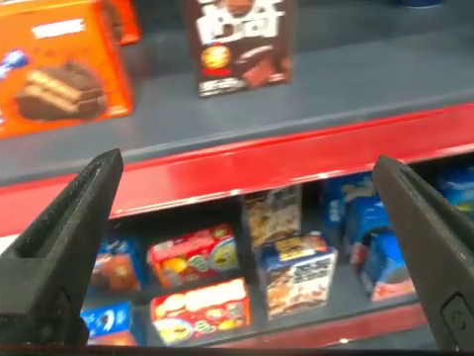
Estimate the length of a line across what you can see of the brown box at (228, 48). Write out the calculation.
Real size ≈ 9.1 cm
Edges: (192, 48), (292, 48)
Apparent size = 292 - 192 = 100 px
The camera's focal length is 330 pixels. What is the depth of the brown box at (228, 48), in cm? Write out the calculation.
Distance = focal length × real size / apparent size = 330 × 9.1 / 100 = 30.0 cm
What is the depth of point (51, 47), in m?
0.249
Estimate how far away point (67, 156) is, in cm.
26.4
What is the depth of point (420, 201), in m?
0.094
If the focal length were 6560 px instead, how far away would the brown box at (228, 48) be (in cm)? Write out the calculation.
Distance = focal length × real size / apparent size = 6560 × 9.1 / 100 = 597.0 cm
